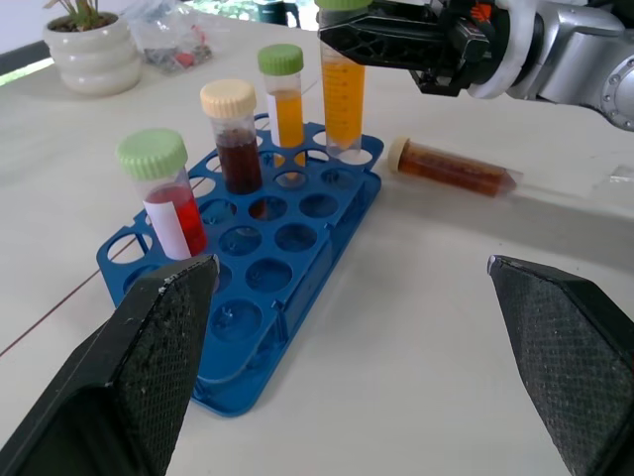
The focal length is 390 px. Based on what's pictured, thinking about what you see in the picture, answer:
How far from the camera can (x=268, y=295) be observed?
0.224 m

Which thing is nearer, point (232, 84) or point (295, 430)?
point (295, 430)

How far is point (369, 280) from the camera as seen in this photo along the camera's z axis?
0.941ft

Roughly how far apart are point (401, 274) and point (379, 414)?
105 millimetres

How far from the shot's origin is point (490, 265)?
10.1 cm

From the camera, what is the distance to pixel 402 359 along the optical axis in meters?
0.241

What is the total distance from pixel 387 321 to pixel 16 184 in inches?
14.55

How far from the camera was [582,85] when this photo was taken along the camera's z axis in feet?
0.766

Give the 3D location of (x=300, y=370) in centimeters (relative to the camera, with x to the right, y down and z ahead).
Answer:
(-1.0, 8.0, 23.8)

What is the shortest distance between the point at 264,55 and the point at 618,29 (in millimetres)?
218

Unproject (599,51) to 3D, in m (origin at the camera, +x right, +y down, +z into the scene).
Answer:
(0.158, -0.105, 0.219)

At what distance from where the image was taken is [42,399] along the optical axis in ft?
0.180

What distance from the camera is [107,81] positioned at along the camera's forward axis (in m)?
0.499

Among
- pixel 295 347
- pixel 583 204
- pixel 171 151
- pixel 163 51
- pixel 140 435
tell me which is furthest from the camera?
pixel 163 51

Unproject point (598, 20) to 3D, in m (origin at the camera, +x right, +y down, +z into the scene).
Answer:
(0.157, -0.122, 0.219)

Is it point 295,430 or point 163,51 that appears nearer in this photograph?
point 295,430

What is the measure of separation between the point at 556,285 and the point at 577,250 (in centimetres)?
27.8

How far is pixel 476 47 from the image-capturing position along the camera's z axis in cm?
21.5

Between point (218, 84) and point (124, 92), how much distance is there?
345 millimetres

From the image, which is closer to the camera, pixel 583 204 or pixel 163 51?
pixel 583 204

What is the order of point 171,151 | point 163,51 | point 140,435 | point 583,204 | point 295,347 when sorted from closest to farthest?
point 140,435 < point 171,151 < point 295,347 < point 583,204 < point 163,51

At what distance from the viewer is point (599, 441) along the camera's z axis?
0.064 meters

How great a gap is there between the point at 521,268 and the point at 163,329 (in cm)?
7.6
